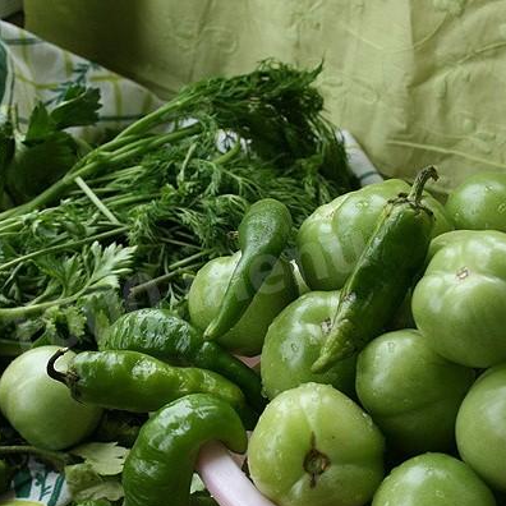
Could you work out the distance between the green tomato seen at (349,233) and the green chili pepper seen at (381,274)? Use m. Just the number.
0.047
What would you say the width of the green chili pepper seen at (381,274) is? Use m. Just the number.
0.025
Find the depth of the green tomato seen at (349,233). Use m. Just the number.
0.720
